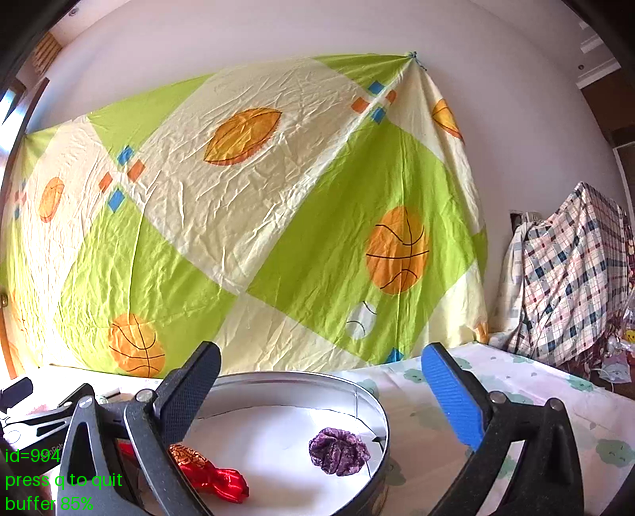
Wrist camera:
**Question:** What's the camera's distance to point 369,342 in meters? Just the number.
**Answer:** 0.444

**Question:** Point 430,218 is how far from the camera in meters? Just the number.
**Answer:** 0.447

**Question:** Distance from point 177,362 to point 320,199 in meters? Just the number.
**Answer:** 0.414

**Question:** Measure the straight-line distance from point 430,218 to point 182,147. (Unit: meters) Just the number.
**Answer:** 0.507

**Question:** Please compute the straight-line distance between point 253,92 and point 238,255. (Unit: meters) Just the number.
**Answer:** 0.340

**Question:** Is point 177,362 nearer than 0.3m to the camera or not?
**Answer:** no

